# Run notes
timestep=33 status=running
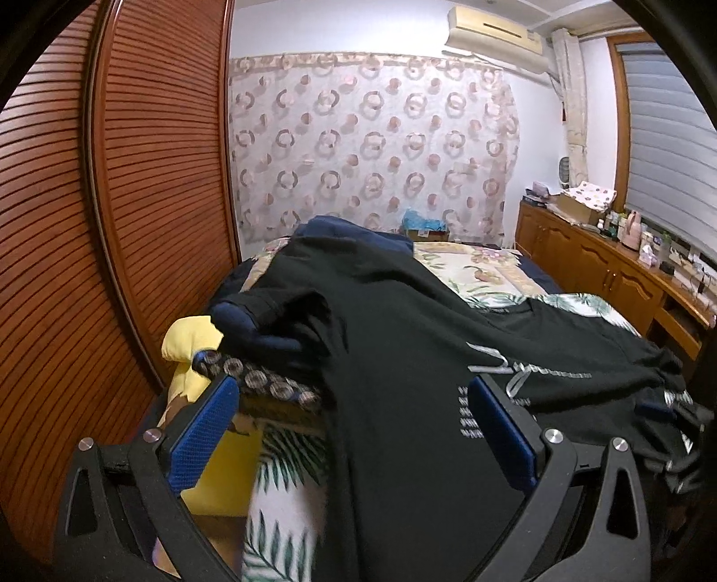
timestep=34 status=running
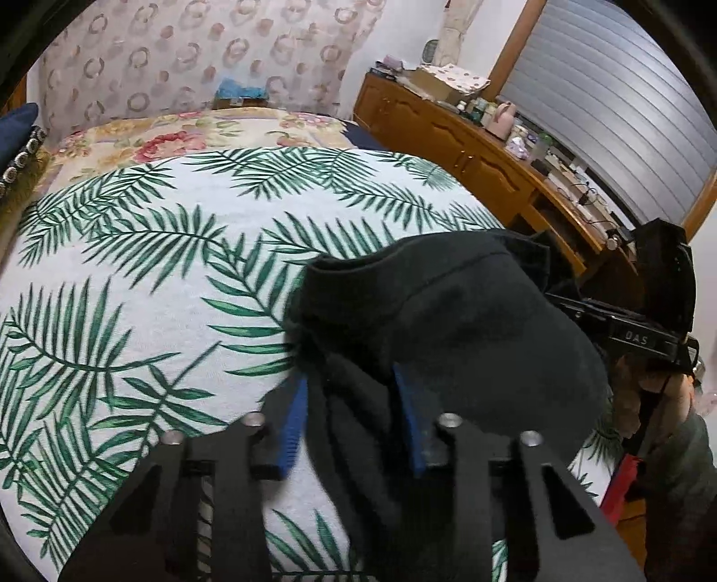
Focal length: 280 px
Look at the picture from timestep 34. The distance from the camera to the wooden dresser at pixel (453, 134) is 1.17 m.
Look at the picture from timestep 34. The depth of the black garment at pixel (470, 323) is 0.14 m.
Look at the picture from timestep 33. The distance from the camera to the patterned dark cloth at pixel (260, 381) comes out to 0.19 m.
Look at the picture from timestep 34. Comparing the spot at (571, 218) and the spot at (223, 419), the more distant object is the spot at (571, 218).
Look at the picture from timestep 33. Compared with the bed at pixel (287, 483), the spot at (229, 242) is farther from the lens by 0.92 m.
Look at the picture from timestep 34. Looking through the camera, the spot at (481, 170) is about 1.11 m away.
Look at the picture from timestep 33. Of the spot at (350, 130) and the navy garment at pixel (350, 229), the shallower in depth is the navy garment at pixel (350, 229).
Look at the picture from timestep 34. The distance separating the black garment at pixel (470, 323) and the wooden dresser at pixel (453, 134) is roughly 1.43 m.
